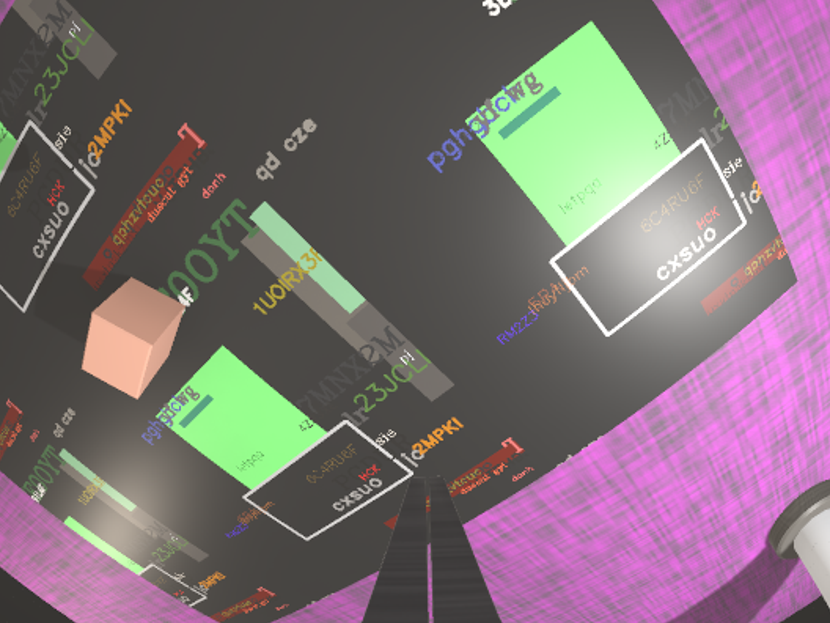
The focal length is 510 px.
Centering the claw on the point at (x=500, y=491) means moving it 5 centimetres right and 16 centimetres down.
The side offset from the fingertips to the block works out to 13 centimetres left.
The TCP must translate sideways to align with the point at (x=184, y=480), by 16 centimetres left.
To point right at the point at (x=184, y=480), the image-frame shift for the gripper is down.
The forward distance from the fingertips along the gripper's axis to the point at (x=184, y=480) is 14 centimetres.
